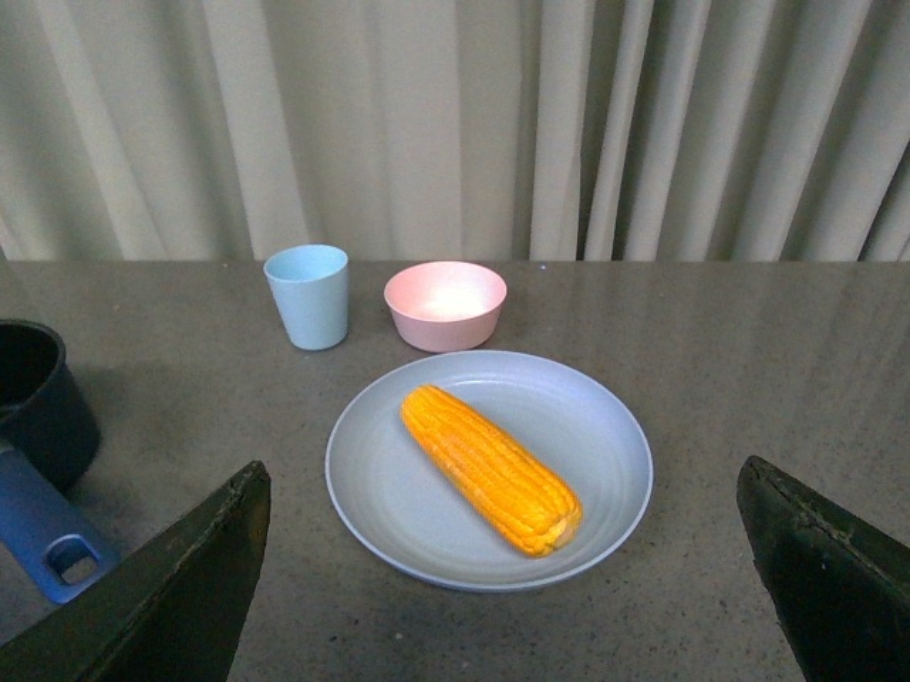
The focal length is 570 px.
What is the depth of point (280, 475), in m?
0.411
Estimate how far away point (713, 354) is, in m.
0.532
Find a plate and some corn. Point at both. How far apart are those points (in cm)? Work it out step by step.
Plate: at (393, 498), depth: about 38.4 cm
Corn: at (516, 493), depth: about 33.6 cm
Difference in the image plane: about 8.0 cm
Depth difference = 38.4 - 33.6 = 4.8 cm
Straight-line distance = sqrt(difference in the image plane^2 + depth difference^2) = sqrt(8.0^2 + 4.8^2) = 9.3 cm
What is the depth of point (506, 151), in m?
0.650
